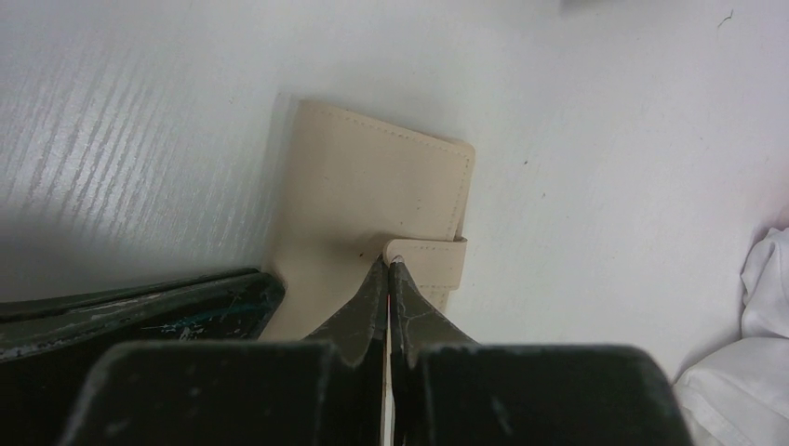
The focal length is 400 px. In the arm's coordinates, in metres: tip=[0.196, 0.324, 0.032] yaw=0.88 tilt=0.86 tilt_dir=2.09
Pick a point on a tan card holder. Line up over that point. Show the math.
Tan card holder: pixel (376, 177)
Going straight down, the gripper lands at: (367, 258)
Gap right in the image ≈ -0.002 m
Gap up in the image ≈ 0.034 m
Image right, in the arm's axes = (cos(yaw), sin(yaw)) = (cos(0.88), sin(0.88)) = (0.637, 0.771)
Image up, in the arm's axes = (-sin(yaw), cos(yaw)) = (-0.771, 0.637)
Move = gap right × image right + gap up × image up = -0.002 × (0.637, 0.771) + 0.034 × (-0.771, 0.637) = (-0.027, 0.020) m
New position = tip + move = (0.196, 0.324) + (-0.027, 0.020) = (0.169, 0.344) m
Distance to move = √((-0.027)² + 0.020²) = 0.034 m
Already lined up (within 0.02 m)? 0.034 ≥ 0.02, so no
